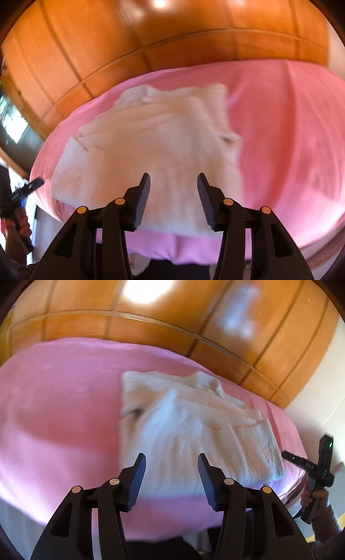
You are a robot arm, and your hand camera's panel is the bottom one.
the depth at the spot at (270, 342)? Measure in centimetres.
48.1 cm.
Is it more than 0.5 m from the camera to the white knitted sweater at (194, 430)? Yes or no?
no
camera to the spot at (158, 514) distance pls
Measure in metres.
Somewhere near 0.151 m.
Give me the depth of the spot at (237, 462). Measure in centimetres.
It's 22.3 cm away.
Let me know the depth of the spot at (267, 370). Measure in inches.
It's roughly 24.7 in from the lens.
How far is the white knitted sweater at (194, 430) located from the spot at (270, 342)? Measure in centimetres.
About 73.1 cm apart.
